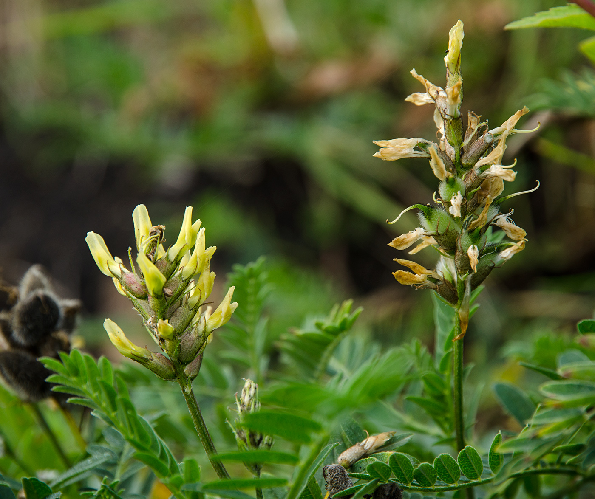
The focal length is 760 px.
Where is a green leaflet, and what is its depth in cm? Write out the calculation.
Position in the image: (282, 425)
Opposite edges: (244, 418), (320, 430)
Apparent size = sqrt((320 - 244)^2 + (430 - 418)^2) = 77 px
True size ≈ 1.3 cm
Distance from the camera = focal length * true size / apparent size = 760 * 1.3 / 77 = 12.8 cm
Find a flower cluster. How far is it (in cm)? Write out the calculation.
Position in the image: (457, 189)
Opposite edges: (455, 25), (460, 308)
Apparent size = sqrt((460 - 455)^2 + (308 - 25)^2) = 283 px
True size ≈ 5.6 cm
Distance from the camera = focal length * true size / apparent size = 760 * 5.6 / 283 = 15.0 cm
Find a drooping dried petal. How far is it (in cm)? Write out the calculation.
Position in the image: (399, 148)
Opposite edges: (373, 154), (428, 154)
Apparent size = 428 - 373 = 55 px
True size ≈ 1.1 cm
Distance from the camera = focal length * true size / apparent size = 760 * 1.1 / 55 = 15.2 cm
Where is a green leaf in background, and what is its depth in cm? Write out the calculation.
Position in the image: (245, 483)
Opposite edges: (202, 486), (287, 481)
Apparent size = sqrt((287 - 202)^2 + (486 - 481)^2) = 85 px
True size ≈ 1.5 cm
Distance from the camera = focal length * true size / apparent size = 760 * 1.5 / 85 = 13.4 cm
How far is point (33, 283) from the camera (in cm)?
20.8
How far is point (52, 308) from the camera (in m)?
0.197
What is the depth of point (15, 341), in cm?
19.4
